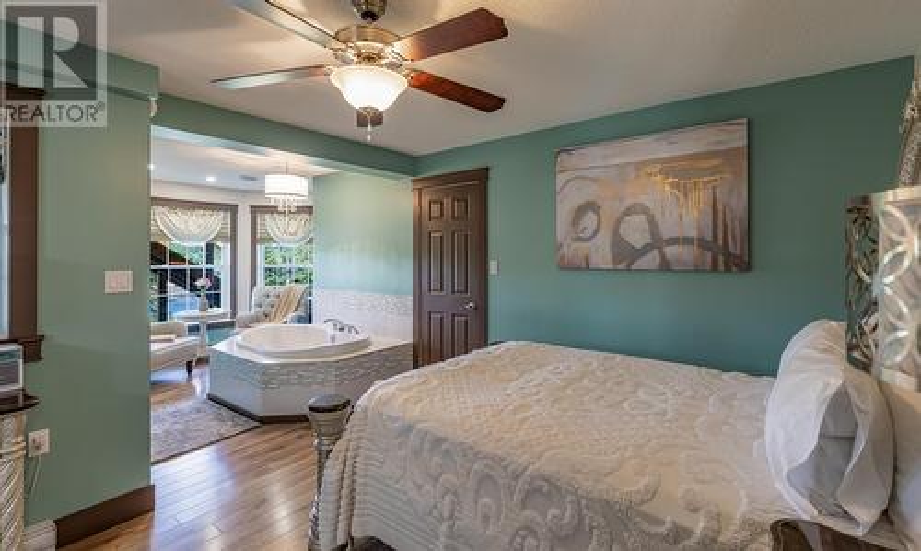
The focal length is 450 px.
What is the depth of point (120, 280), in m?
2.353
